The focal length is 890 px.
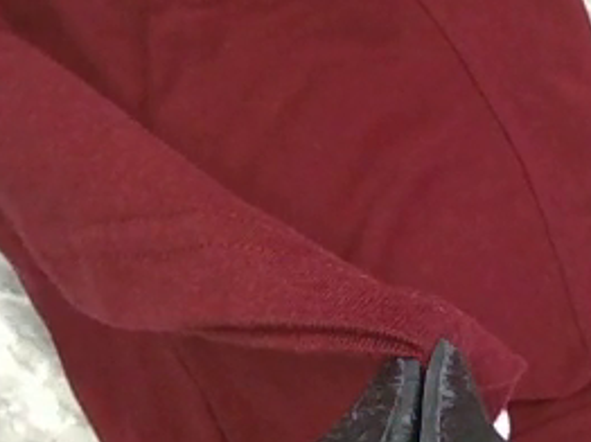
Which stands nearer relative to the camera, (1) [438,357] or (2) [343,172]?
(1) [438,357]

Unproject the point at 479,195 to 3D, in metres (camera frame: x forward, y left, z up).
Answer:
(0.386, -0.081, 0.012)

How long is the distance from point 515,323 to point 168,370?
151 millimetres

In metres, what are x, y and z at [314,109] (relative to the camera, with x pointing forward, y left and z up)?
(0.377, -0.009, 0.046)

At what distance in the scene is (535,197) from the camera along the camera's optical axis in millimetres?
390

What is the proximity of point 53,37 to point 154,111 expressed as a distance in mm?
46

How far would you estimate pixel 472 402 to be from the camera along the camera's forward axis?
11.2 cm

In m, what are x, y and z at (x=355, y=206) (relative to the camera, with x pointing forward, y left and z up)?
(0.377, -0.026, 0.006)

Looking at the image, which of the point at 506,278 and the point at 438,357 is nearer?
the point at 438,357

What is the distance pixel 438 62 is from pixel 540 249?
0.310ft

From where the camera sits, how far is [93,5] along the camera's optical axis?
1.199 ft

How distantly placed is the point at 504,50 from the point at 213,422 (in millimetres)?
203

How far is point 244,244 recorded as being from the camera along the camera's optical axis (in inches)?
7.70

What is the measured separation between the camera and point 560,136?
393 millimetres

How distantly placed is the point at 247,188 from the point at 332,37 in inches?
2.90

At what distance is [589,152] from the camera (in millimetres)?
395

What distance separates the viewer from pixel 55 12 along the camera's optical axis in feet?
1.19

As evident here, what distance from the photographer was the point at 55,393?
35.3cm

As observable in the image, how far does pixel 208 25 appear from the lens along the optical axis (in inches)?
14.63

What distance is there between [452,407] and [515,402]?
0.29 meters
